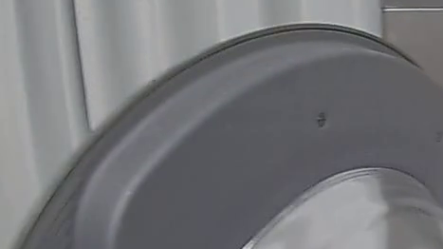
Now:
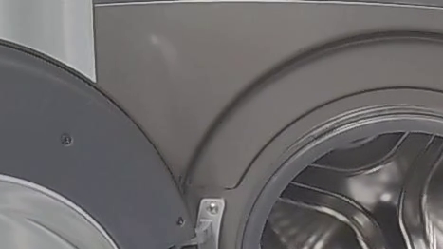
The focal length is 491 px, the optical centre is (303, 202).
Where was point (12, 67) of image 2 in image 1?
[413, 66]
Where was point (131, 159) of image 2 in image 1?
out of view
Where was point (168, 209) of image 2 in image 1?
out of view
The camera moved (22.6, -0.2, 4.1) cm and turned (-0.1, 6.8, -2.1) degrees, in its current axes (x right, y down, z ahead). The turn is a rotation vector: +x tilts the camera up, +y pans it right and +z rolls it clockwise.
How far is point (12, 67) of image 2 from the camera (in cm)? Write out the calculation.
Same point in image 1: (413, 66)
Lens distortion: too large to triangulate
Depth by eye ≈ 28.3 cm
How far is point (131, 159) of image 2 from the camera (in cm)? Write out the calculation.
Same point in image 1: out of view, so can't triangulate
Depth by eye ≈ 37.0 cm
